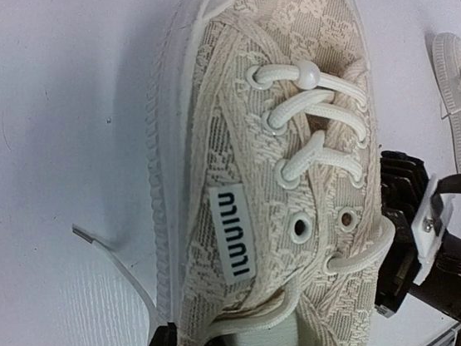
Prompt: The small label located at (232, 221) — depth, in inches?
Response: About 2.9 in.

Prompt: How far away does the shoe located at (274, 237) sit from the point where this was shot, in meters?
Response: The camera is 0.076 m from the shoe located at (274, 237).

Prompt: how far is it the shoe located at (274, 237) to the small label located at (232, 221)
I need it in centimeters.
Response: Straight line: 1.3 cm.

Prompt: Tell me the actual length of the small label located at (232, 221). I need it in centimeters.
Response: I'd guess 2.6 cm.

